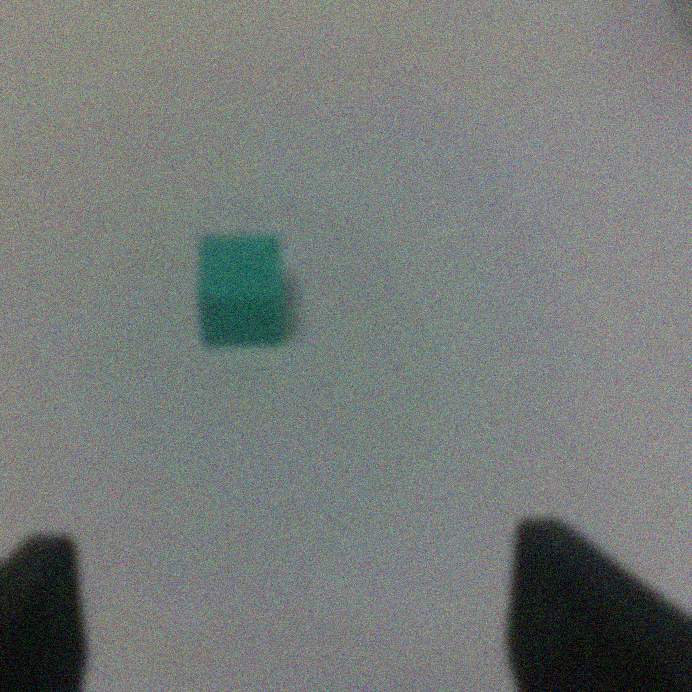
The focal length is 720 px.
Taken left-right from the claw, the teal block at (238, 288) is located one centimetre to the left.
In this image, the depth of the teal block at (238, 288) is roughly forty centimetres.
